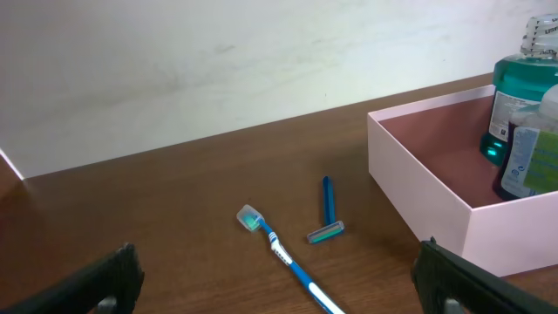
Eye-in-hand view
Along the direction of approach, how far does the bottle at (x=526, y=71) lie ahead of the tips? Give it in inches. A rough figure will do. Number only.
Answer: 9
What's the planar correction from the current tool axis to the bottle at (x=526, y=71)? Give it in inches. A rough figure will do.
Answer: right 10, then up 1
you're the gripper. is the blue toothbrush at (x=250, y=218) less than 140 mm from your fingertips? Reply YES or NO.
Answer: NO
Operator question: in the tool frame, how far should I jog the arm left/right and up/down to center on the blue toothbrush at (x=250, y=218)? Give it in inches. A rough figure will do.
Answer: left 1, then down 6
